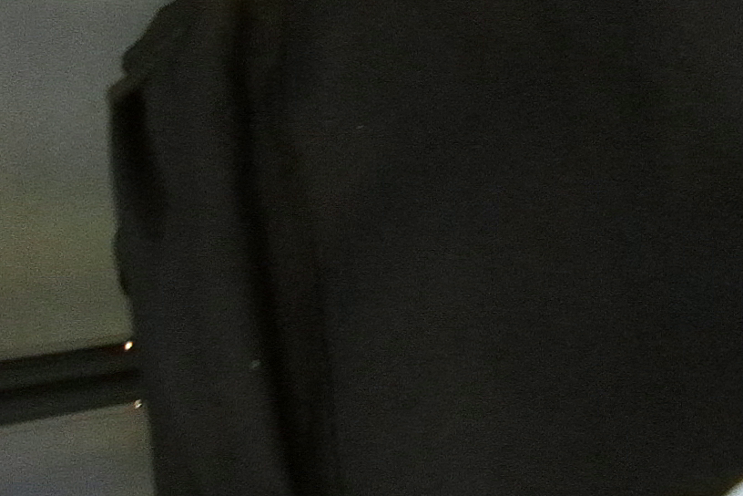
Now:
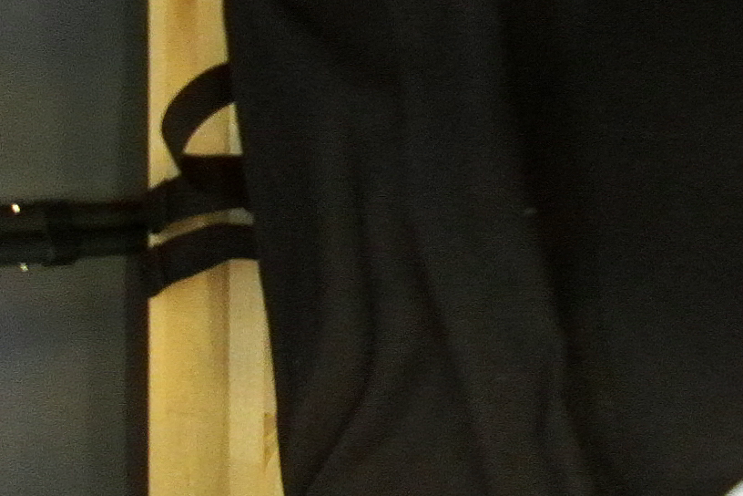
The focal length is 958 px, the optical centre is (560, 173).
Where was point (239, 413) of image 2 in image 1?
out of view
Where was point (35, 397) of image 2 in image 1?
out of view
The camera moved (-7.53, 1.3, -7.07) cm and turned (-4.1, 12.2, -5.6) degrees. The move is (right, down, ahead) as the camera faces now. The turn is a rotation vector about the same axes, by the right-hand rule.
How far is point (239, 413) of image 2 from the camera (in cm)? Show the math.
In image 1: out of view, so can't triangulate
Depth by eye: about 56.0 cm
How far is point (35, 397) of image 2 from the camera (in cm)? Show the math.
In image 1: out of view, so can't triangulate
Depth by eye: about 67.2 cm
